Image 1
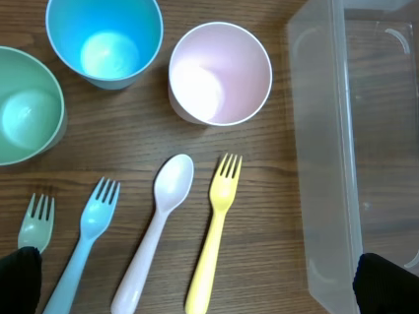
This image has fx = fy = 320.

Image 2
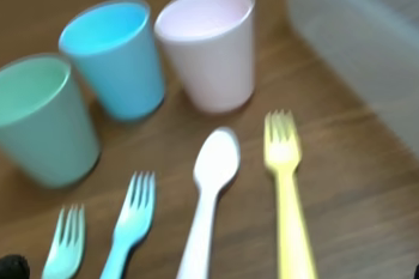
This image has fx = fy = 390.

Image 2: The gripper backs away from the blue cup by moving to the right.
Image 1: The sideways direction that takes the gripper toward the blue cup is left.
